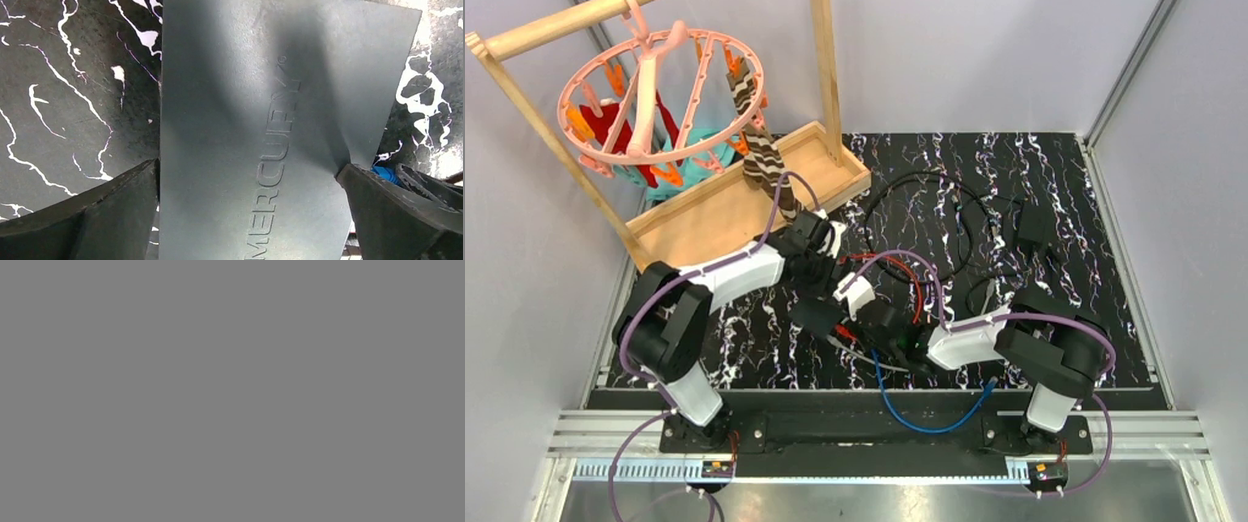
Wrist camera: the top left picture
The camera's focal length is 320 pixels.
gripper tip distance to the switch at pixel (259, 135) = 22 mm
